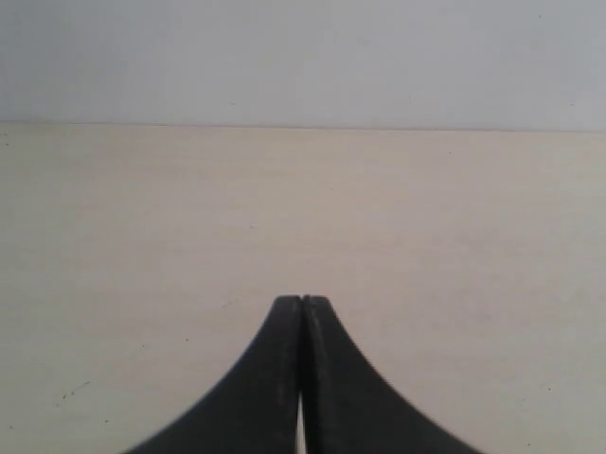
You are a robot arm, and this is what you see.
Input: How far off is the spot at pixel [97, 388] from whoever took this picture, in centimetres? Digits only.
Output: 30.7
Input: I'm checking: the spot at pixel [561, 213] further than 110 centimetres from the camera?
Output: no
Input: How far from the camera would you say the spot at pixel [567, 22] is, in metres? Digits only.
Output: 0.622
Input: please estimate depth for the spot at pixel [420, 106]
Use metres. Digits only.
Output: 0.675
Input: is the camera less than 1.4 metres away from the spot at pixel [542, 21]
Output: yes
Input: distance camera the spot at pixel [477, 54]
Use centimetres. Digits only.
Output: 63.7
